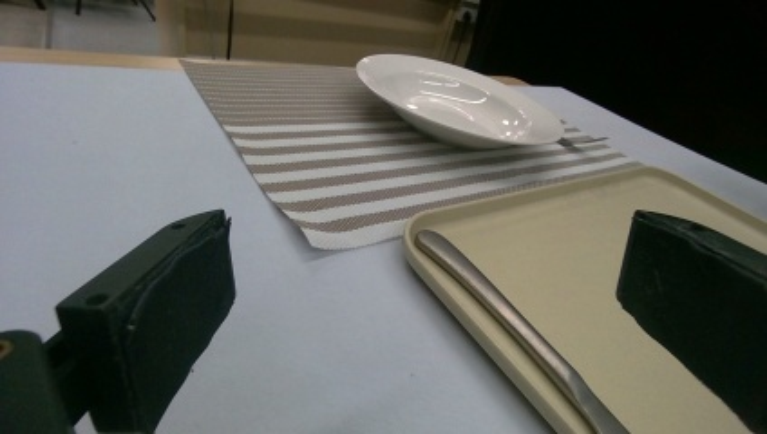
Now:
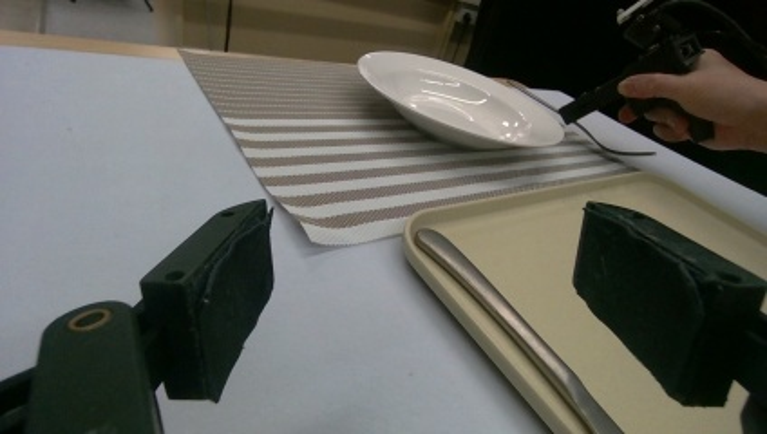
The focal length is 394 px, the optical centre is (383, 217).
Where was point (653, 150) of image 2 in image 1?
[654, 142]
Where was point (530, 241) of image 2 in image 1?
[532, 239]
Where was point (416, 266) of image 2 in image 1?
[417, 268]
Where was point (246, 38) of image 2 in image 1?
[248, 45]
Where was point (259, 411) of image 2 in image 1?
[262, 415]
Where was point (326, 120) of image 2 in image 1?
[326, 124]
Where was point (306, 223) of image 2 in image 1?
[307, 228]
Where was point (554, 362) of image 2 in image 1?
[555, 360]
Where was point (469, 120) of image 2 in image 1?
[469, 120]
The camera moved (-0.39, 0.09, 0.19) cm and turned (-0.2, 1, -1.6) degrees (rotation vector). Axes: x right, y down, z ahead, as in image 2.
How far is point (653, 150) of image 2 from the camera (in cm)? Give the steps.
In image 1: (654, 142)
Lens distortion: small
With the camera's turn undone = (654, 142) rotated by (0.2, -1, 1.6) degrees = (646, 149)
Parallax in x = 646 - 653 = -7 px, too small to triangulate
Estimated depth ≈ 56.4 cm
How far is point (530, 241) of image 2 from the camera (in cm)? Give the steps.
In image 1: (532, 239)
Lens distortion: small
With the camera's turn undone = (532, 239) rotated by (0.2, -1, 1.6) degrees = (524, 242)
Parallax in x = 524 - 530 = -6 px, too small to triangulate
Estimated depth ≈ 26.7 cm
